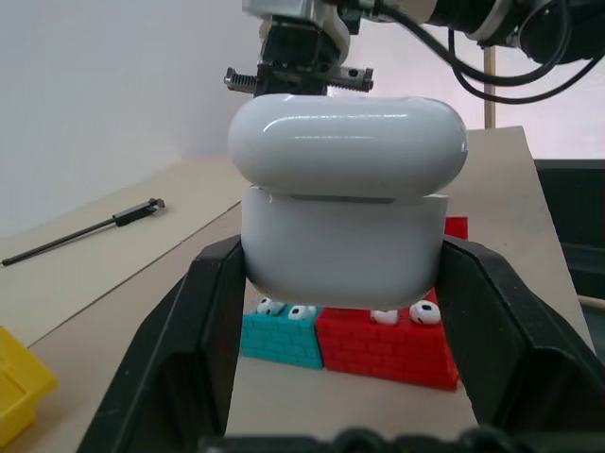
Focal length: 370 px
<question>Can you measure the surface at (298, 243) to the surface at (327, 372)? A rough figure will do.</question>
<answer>Roughly 14 cm</answer>
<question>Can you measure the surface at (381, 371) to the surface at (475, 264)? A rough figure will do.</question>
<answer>Roughly 14 cm</answer>
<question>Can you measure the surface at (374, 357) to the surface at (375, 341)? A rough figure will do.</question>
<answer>Roughly 1 cm</answer>
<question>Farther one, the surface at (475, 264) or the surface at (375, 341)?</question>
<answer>The surface at (375, 341)</answer>
